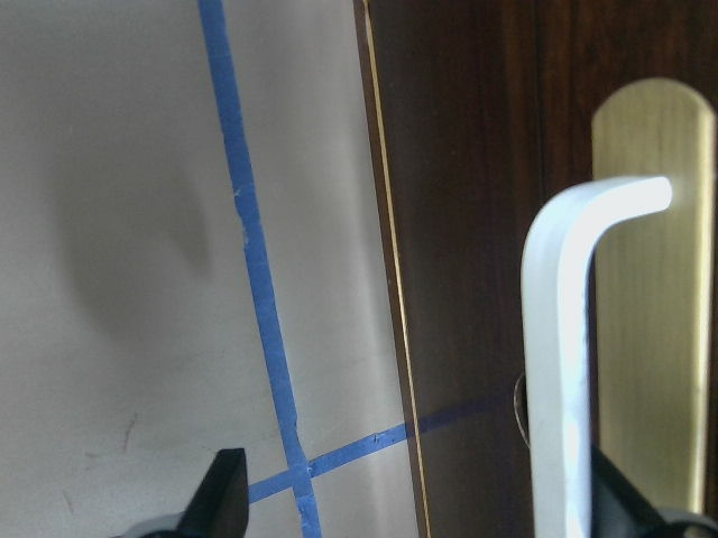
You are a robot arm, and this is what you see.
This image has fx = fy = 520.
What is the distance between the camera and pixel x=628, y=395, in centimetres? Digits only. 13.3
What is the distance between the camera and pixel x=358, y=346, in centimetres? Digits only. 27.0
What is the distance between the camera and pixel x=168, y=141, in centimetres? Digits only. 21.7
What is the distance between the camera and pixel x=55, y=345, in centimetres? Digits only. 21.2
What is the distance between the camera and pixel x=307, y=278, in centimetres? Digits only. 25.2
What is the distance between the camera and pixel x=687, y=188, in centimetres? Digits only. 10.9
